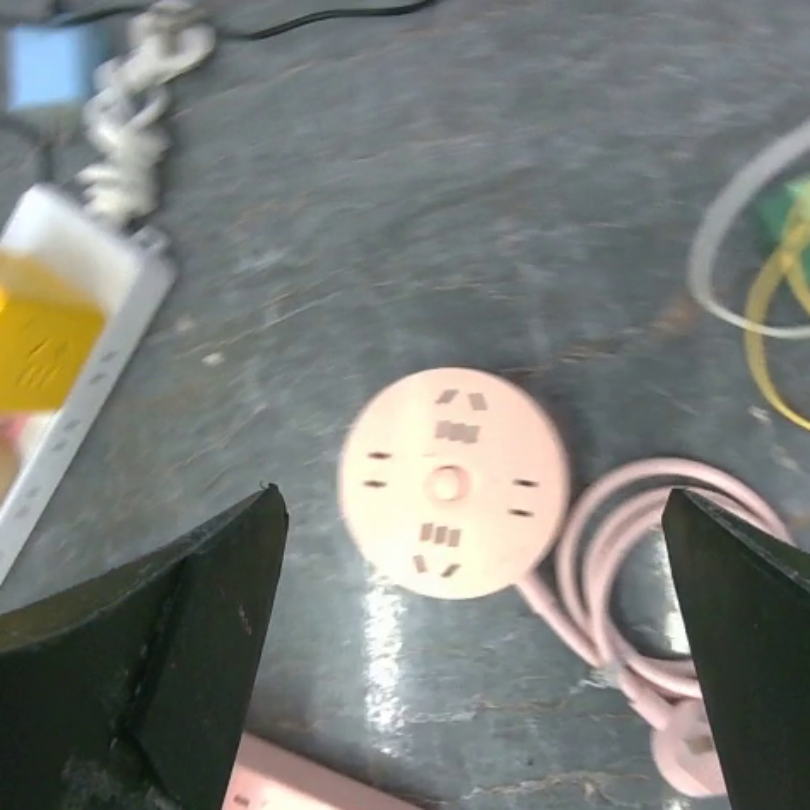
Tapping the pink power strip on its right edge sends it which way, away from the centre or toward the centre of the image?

Away from the centre.

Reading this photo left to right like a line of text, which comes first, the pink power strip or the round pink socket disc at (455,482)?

The pink power strip.

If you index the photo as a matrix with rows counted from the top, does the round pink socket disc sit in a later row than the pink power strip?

No.

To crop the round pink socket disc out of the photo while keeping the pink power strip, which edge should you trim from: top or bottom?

Top.

